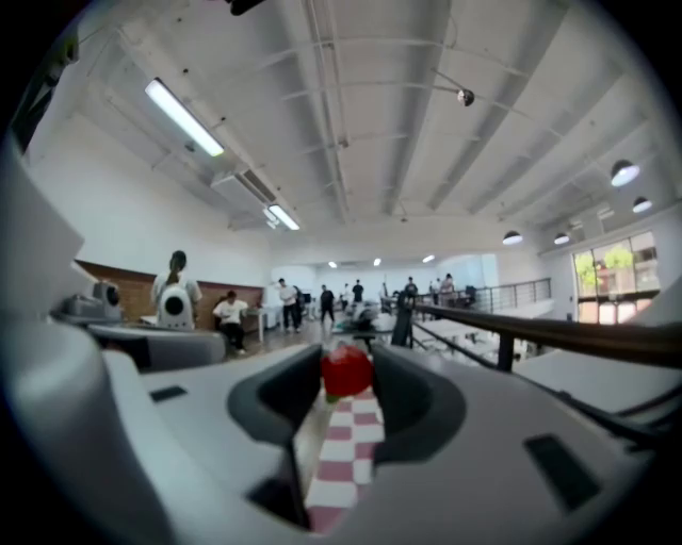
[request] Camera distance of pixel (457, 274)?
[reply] 530 centimetres.
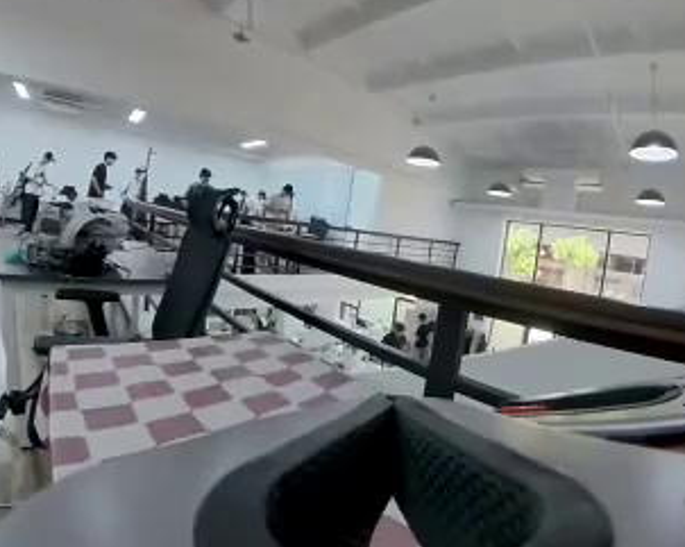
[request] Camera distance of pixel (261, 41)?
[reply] 421 centimetres.
